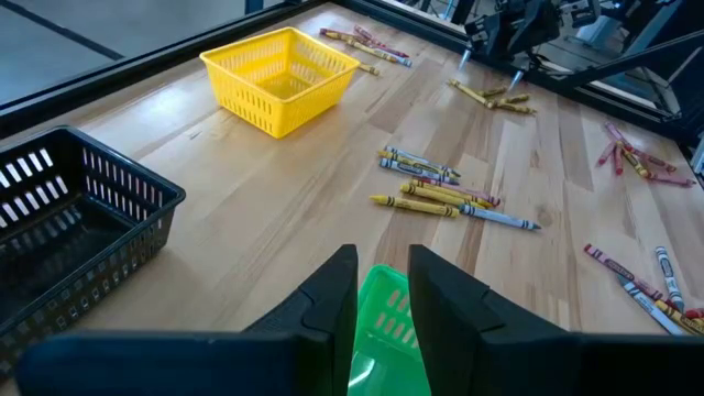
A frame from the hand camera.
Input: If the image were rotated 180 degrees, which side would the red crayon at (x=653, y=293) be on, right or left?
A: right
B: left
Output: B
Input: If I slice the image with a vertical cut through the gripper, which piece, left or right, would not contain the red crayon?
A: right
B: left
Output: B
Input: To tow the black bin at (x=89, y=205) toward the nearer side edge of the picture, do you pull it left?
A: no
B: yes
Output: B
